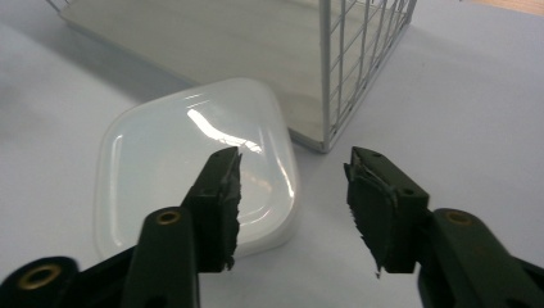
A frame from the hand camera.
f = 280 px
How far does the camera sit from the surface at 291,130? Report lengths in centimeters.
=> 22.6
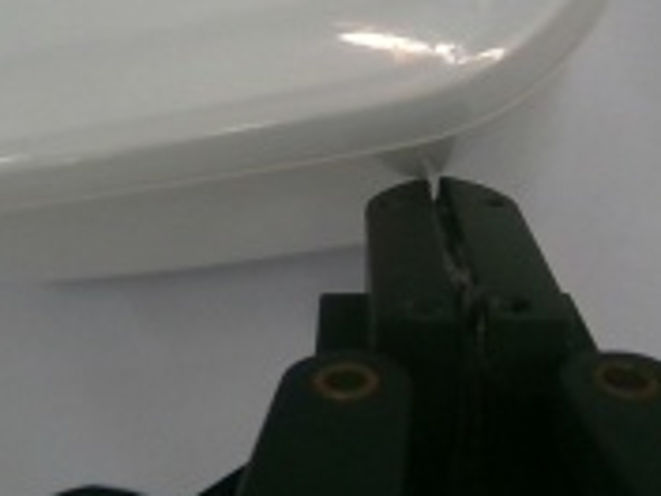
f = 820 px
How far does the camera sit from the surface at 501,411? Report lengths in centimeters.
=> 7.9
